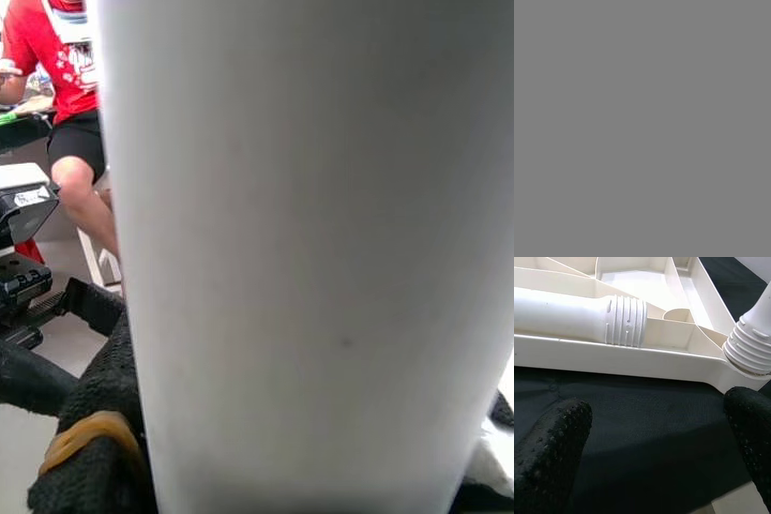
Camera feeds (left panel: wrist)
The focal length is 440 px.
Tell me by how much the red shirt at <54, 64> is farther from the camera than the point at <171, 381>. 41.8in
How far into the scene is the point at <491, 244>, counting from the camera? 1.9in
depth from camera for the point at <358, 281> 1.8in
